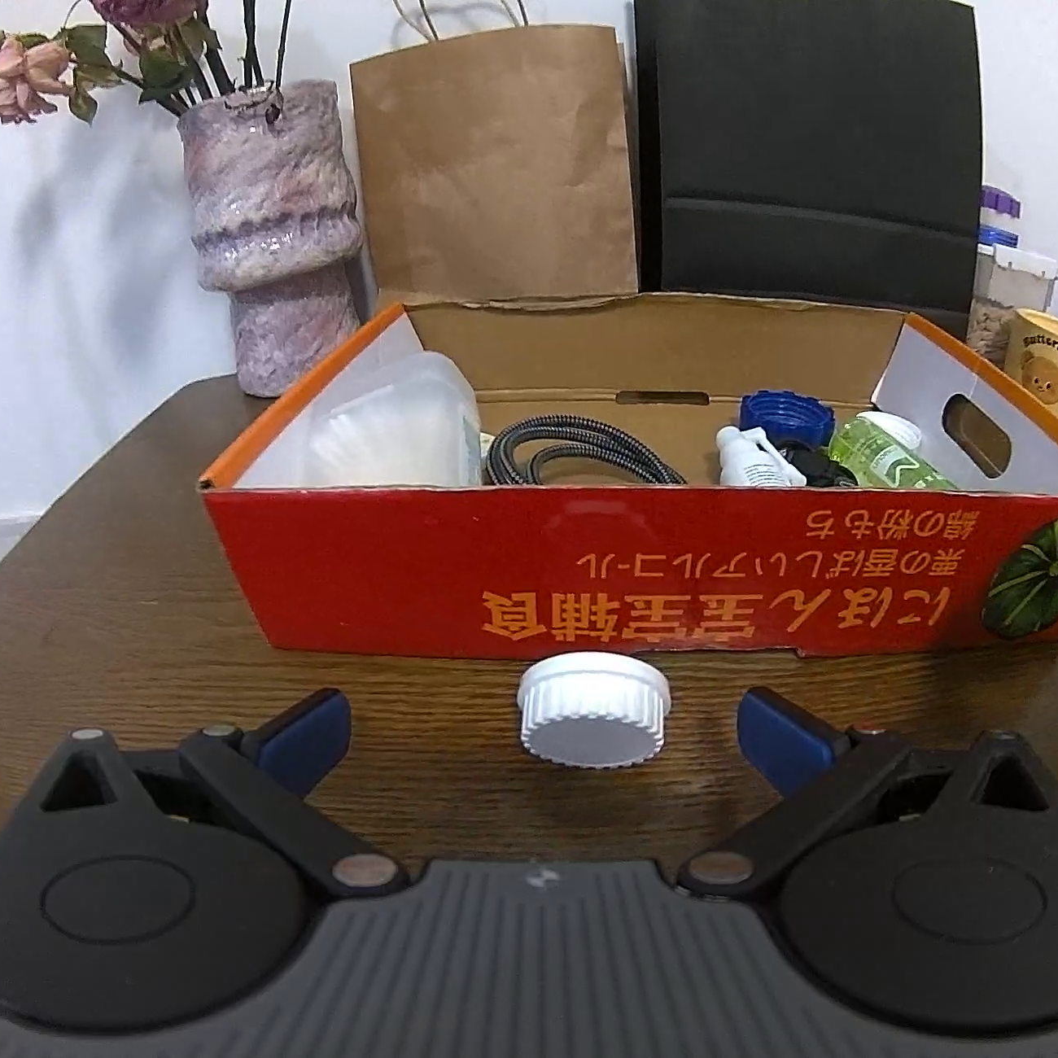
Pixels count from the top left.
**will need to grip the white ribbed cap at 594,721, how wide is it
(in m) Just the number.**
0.038

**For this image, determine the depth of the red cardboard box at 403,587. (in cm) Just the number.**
18.0

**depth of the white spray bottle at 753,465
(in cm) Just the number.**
24.3

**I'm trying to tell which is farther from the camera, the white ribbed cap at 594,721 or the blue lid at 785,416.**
blue lid

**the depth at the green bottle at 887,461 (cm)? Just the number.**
24.3

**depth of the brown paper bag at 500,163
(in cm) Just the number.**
37.0

